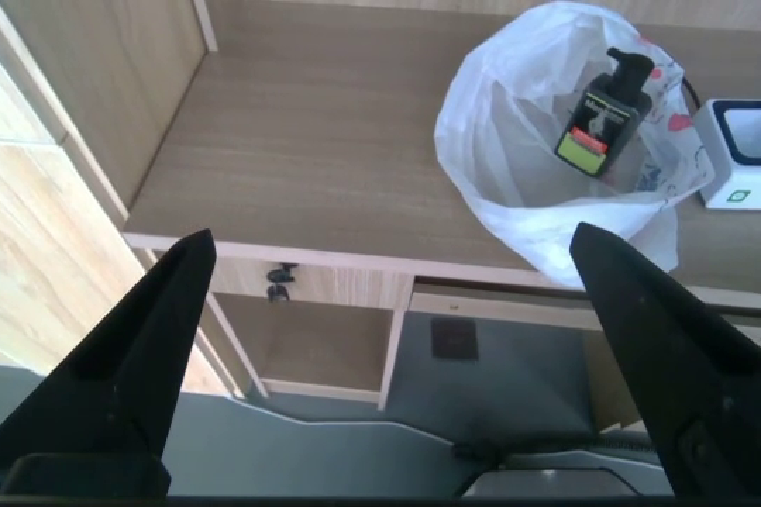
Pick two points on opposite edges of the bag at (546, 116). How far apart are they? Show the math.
Actual size ≈ 27.9 cm
Edge pixels: (468, 53), (677, 222)
Apparent size = √((677 − 468)² + (222 − 53)²) = 269 px
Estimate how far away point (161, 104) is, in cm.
53.1
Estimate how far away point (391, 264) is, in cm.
46.1
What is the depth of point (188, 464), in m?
1.014
